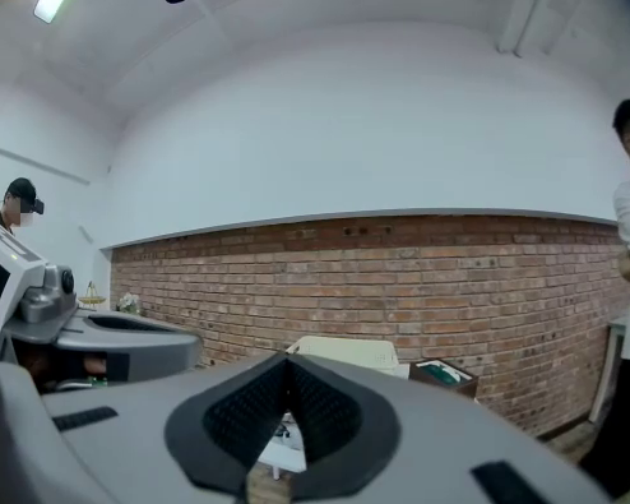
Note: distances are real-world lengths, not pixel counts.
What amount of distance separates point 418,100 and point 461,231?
694mm

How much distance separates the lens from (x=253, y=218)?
0.888m

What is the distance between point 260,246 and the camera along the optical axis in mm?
1022

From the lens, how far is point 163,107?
1.243 meters

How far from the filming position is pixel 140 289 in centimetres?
119.9

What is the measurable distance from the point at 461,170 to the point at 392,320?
0.744m

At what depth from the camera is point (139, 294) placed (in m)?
1.196

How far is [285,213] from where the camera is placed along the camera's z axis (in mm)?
858

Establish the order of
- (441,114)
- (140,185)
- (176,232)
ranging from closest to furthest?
(441,114) < (176,232) < (140,185)

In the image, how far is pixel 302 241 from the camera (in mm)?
978

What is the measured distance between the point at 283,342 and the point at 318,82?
57.19 inches

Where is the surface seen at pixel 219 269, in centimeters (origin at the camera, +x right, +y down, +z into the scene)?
(-56.1, 10.3, 105.5)

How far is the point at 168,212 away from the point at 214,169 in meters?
0.423

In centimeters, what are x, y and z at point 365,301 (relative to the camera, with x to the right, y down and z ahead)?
(23.6, 22.9, 87.2)

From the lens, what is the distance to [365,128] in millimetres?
837

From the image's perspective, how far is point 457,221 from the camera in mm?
839

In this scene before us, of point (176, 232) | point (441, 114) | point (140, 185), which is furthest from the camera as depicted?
point (140, 185)

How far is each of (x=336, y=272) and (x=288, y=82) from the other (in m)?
1.153

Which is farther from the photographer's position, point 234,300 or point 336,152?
point 234,300

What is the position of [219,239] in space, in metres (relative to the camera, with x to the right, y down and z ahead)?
(-0.574, -0.082, 1.086)

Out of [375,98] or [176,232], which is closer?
[375,98]

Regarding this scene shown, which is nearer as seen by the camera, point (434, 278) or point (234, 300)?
point (434, 278)

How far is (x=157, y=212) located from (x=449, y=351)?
1.865 m
